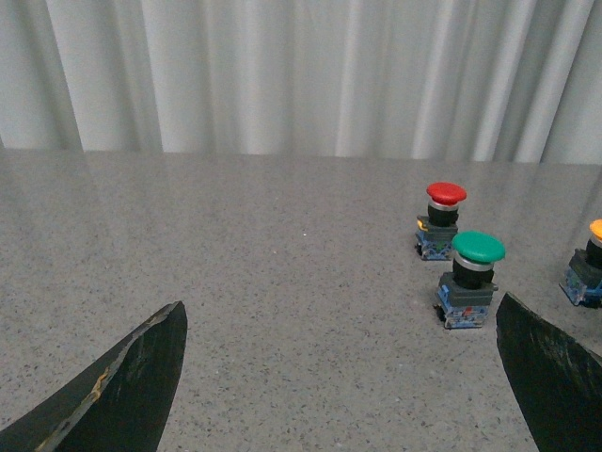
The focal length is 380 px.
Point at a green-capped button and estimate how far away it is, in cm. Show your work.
Pixel: (475, 245)
Edges: (454, 238), (504, 255)
Apparent size = √((504 - 454)² + (255 - 238)²) = 53 px
True size ≈ 3.7 cm
Distance from the camera = focal length × true size / apparent size = 380 × 3.7 / 53 = 26.5 cm
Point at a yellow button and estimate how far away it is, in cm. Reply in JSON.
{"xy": [596, 225], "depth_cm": 30.9}
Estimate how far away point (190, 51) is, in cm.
61.9
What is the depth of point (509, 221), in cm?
47.8
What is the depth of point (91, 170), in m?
0.61
